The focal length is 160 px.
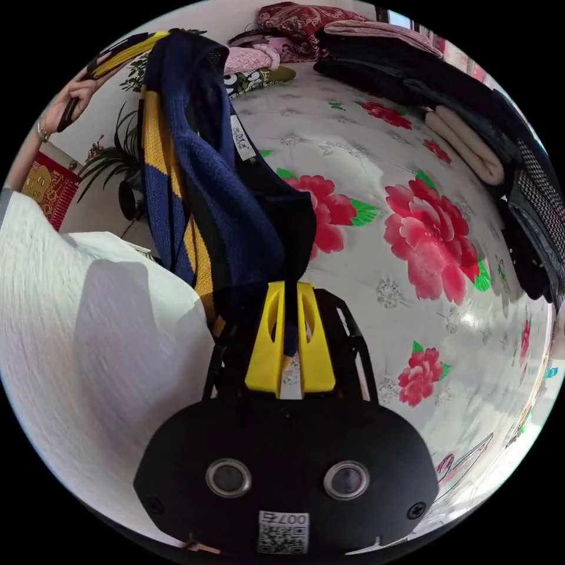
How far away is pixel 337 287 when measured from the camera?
19.5 centimetres
